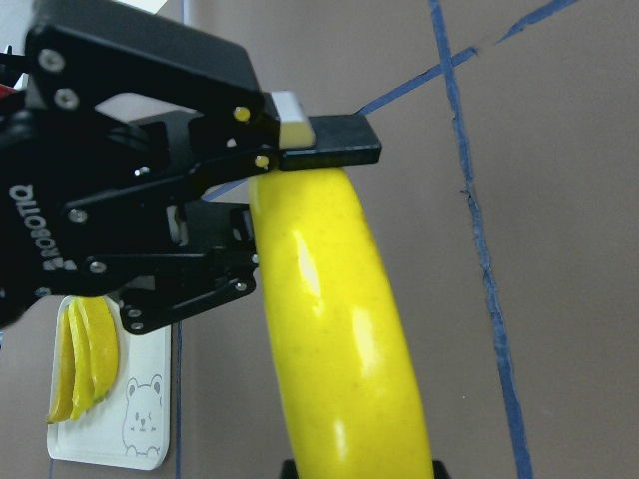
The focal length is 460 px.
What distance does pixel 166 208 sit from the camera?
0.488 feet

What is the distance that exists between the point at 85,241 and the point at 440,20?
0.349 metres

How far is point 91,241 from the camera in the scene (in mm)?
148

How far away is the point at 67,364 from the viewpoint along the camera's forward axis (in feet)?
2.395

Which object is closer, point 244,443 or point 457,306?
point 457,306

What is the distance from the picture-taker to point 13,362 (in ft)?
3.295

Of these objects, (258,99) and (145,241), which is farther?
(145,241)

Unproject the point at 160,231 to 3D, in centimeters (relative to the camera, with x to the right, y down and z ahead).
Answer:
(-5.4, -0.2, 15.6)

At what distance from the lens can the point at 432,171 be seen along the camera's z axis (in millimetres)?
367

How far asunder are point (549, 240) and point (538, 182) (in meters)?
0.041

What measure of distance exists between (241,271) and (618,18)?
11.47 inches

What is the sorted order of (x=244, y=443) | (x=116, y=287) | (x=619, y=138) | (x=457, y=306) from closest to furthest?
(x=116, y=287) < (x=619, y=138) < (x=457, y=306) < (x=244, y=443)

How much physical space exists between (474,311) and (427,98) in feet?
0.585

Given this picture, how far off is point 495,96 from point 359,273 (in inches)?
10.47

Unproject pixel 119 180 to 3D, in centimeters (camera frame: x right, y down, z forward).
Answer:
(-6.0, -1.7, 13.7)

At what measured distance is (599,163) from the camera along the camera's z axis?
0.287 meters

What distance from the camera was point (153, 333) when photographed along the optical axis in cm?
61.5

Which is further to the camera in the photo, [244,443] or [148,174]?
[244,443]

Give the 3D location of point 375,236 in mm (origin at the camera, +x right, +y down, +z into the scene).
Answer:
(47, -2, 394)

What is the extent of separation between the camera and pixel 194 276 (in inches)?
7.08

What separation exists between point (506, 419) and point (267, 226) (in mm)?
236

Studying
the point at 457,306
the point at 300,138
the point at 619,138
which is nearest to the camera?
the point at 300,138

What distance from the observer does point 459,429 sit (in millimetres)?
316
